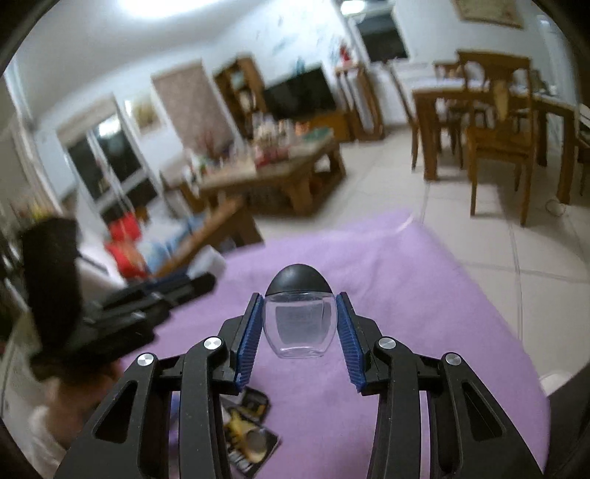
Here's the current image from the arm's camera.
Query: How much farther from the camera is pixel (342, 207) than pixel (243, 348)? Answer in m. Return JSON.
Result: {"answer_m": 1.62}
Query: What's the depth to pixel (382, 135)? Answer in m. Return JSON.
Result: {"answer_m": 2.61}
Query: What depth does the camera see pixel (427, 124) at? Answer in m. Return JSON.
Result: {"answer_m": 1.27}
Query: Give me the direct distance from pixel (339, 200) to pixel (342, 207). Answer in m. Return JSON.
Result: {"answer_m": 0.12}
